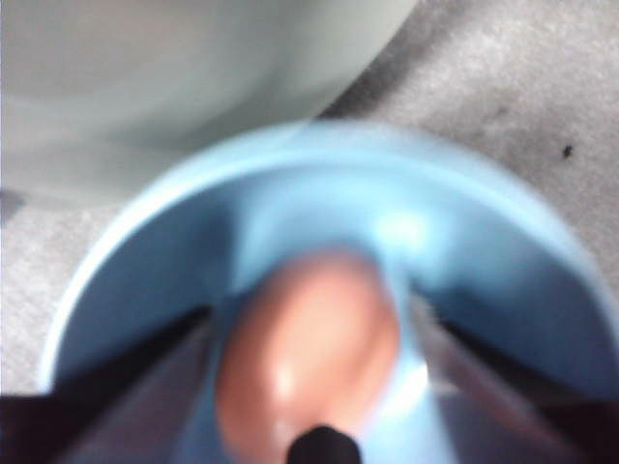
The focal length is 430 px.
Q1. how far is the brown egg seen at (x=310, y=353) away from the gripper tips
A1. 2.6 cm

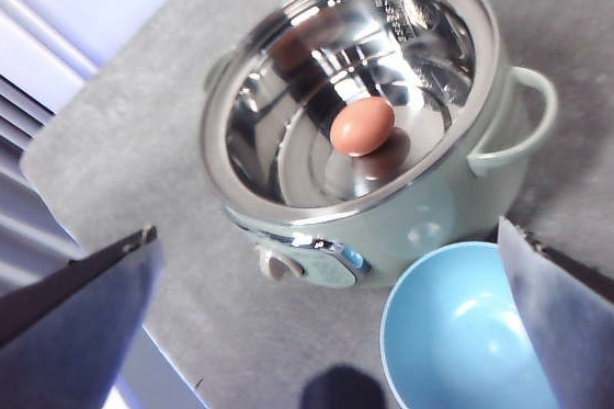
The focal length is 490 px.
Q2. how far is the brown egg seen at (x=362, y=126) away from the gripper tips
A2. 25.9 cm

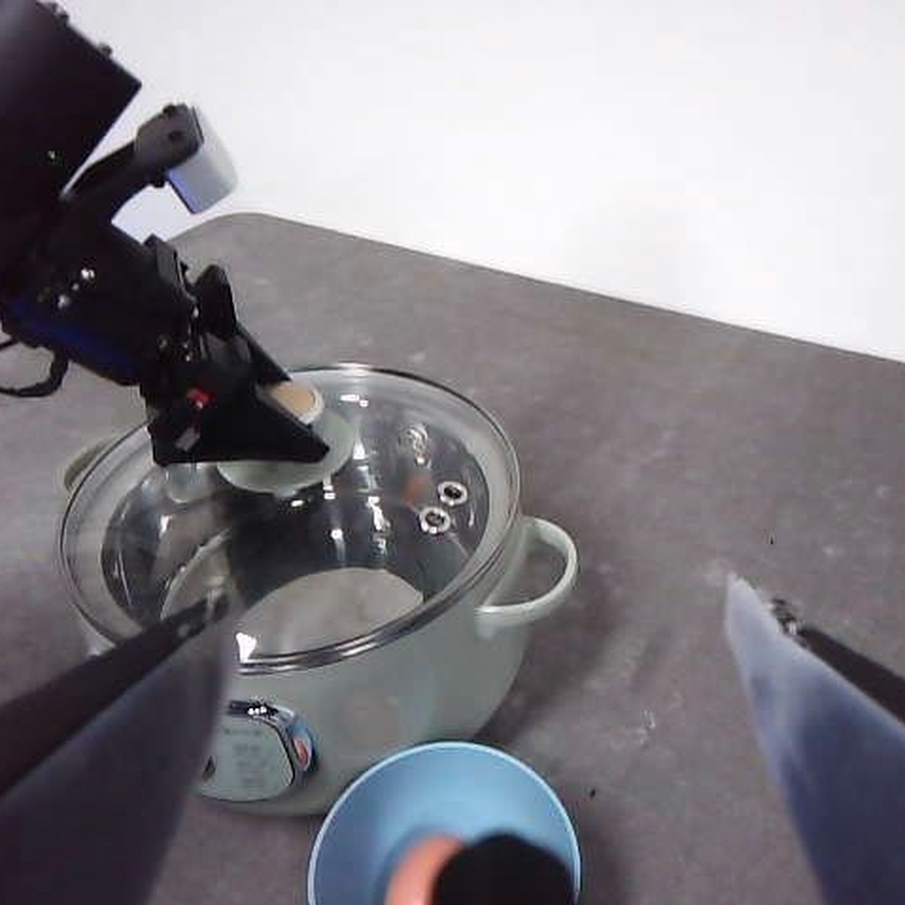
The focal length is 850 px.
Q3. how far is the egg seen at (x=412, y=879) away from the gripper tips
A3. 32.8 cm

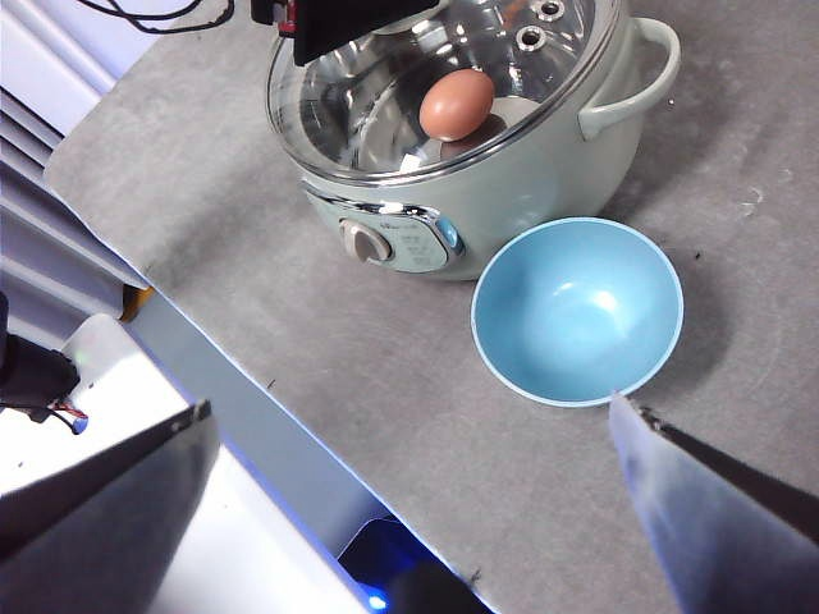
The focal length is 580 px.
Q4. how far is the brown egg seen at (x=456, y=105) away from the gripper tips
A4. 31.9 cm

